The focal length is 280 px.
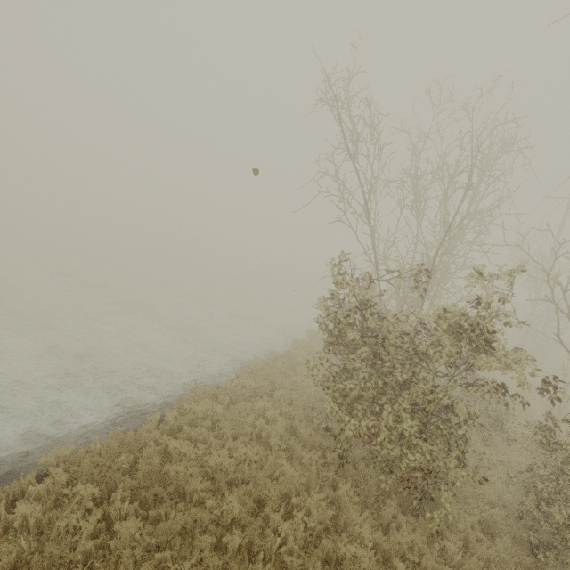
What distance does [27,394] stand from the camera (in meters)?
8.90

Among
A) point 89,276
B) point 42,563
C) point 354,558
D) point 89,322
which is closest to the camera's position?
point 42,563

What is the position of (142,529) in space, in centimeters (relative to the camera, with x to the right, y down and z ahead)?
(-260, 445, 519)

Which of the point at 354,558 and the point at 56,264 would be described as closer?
the point at 354,558

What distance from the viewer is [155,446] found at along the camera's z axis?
22.6 ft

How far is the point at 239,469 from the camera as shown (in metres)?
6.93

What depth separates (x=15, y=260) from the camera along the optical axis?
79.2 ft

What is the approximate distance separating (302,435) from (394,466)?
2585 millimetres

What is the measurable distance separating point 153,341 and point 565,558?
49.6 feet

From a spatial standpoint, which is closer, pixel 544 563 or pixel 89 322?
pixel 544 563

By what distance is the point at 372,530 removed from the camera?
592 cm

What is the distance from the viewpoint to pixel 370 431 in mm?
6273

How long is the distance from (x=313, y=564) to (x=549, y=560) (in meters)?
4.97

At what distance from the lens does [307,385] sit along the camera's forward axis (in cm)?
1066

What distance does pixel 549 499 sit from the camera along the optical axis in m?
6.04

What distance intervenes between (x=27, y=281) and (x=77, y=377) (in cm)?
1434

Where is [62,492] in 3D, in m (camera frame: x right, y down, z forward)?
(-4.42, 4.12, 5.67)

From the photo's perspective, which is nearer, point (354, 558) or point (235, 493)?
point (354, 558)

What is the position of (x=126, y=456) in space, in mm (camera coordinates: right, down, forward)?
(-3584, 3866, 6426)

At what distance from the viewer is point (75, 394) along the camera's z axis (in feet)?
30.1

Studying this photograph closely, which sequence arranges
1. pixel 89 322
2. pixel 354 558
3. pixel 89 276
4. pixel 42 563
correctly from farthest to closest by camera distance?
pixel 89 276 → pixel 89 322 → pixel 354 558 → pixel 42 563
